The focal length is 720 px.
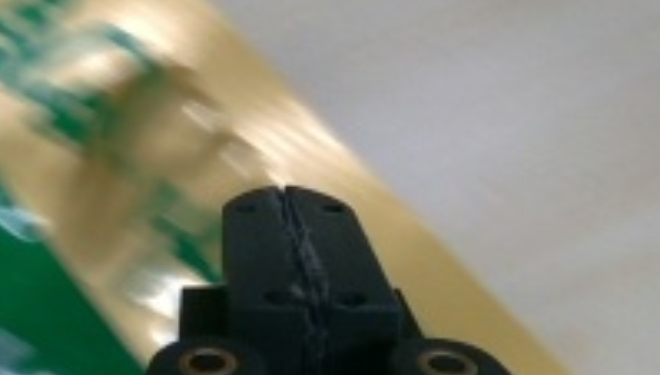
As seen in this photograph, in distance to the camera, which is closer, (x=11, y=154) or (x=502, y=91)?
(x=11, y=154)

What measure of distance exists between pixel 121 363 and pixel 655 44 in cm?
13.8

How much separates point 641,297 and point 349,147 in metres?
0.064

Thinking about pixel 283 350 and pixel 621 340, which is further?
pixel 621 340

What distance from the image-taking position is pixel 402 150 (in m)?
0.157

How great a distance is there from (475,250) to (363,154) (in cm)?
3.0

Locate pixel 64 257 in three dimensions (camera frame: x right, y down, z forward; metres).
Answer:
(-0.050, 0.013, 0.130)

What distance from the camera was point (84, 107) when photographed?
0.144 metres

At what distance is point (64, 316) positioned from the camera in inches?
4.90

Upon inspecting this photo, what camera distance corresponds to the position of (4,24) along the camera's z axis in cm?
14.9

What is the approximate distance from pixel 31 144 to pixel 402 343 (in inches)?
3.71

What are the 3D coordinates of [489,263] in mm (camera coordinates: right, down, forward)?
(31, 15, 149)

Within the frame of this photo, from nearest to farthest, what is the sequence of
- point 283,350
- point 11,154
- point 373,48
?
point 283,350
point 11,154
point 373,48

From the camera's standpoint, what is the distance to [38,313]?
0.124 metres

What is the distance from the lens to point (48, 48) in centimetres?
14.9

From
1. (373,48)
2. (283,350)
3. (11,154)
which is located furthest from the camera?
(373,48)

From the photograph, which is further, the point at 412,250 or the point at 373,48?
the point at 373,48

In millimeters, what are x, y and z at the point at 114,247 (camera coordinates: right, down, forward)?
(-41, 11, 132)

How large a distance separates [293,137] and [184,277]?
0.038 metres

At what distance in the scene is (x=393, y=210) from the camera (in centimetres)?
14.8

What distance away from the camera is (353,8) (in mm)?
169

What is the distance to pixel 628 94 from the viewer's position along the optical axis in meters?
0.170

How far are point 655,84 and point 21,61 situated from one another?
139mm
